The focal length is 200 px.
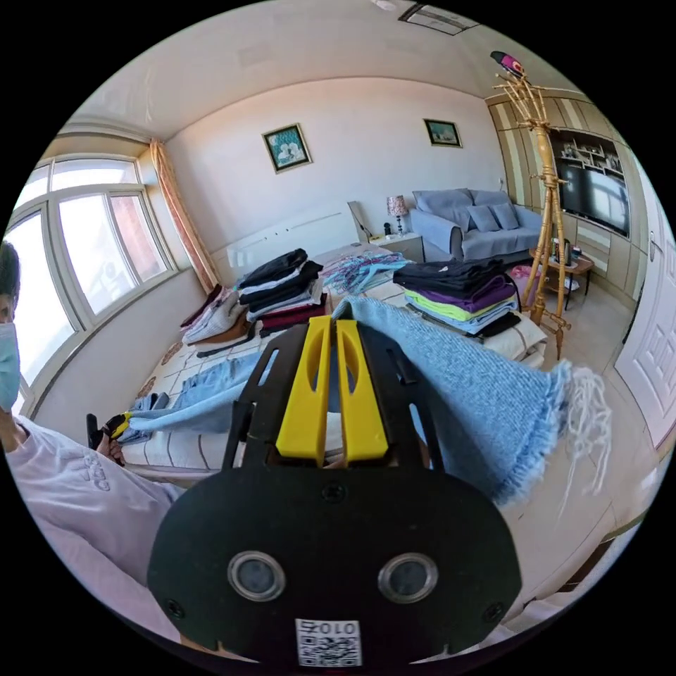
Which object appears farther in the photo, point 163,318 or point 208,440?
point 163,318

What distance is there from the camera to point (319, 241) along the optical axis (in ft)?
7.683

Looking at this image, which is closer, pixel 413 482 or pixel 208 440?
pixel 413 482

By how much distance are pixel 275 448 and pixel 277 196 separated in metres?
2.759

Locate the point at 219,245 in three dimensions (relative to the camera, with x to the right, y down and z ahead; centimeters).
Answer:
(-157.7, -130.3, 212.5)

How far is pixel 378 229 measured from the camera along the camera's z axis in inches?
93.73

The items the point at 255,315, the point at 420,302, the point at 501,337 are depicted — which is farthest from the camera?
the point at 255,315

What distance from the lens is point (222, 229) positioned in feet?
6.654

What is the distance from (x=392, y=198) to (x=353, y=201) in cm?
49.3

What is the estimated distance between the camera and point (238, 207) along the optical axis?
192.8 cm

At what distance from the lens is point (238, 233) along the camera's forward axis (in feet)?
6.926

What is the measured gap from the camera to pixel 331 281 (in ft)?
4.098

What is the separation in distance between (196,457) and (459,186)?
3.952m

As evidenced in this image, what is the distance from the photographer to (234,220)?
2.005 metres

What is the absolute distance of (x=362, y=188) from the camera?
2.051 m

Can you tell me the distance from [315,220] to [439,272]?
2.209 metres

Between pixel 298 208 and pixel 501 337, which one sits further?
pixel 298 208

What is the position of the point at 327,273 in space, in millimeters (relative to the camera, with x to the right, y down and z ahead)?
(-83, -481, 1285)

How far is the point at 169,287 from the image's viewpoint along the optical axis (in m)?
1.493

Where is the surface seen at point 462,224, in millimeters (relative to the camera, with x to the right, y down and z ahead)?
(1651, -1613, 2053)

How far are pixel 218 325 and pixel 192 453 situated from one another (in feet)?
2.006

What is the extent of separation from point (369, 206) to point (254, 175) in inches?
59.71

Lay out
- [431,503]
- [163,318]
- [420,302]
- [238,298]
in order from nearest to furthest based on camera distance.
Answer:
[431,503], [420,302], [238,298], [163,318]
